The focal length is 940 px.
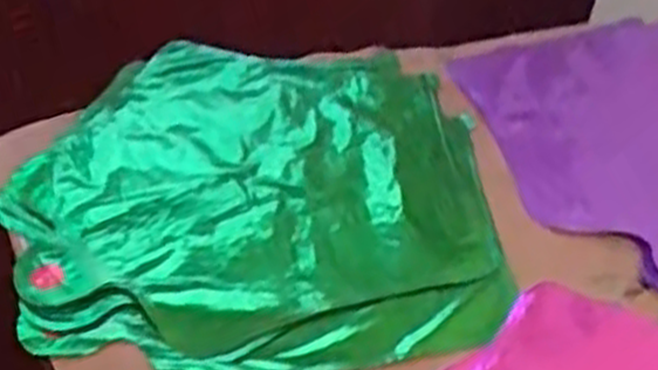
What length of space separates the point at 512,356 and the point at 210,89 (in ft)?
0.805

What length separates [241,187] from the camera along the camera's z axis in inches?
19.41

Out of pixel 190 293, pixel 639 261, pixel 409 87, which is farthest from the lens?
pixel 409 87

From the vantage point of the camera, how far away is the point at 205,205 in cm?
47.6

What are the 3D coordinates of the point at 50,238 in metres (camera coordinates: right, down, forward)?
(-0.134, 0.026, 0.444)

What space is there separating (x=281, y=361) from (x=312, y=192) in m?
0.119

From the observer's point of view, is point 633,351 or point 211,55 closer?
point 633,351

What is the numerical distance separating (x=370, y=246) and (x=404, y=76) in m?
0.174

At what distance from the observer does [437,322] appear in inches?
17.01

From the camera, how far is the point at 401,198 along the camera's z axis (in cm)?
50.7

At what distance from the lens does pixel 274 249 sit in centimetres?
45.7

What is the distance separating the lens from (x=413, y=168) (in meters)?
0.531

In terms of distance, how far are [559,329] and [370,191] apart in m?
0.123

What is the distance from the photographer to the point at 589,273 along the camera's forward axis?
46.9 centimetres

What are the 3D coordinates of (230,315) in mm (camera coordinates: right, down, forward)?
(-44, 59, 419)

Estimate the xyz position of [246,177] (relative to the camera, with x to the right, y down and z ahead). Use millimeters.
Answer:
(-44, -4, 504)

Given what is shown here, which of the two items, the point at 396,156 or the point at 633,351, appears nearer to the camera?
the point at 633,351

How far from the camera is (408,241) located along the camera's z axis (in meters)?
0.472

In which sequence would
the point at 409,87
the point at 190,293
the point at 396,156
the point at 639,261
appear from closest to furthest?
the point at 190,293 < the point at 639,261 < the point at 396,156 < the point at 409,87

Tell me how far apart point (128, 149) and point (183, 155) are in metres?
0.030

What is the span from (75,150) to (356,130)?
162mm

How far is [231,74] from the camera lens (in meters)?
0.570
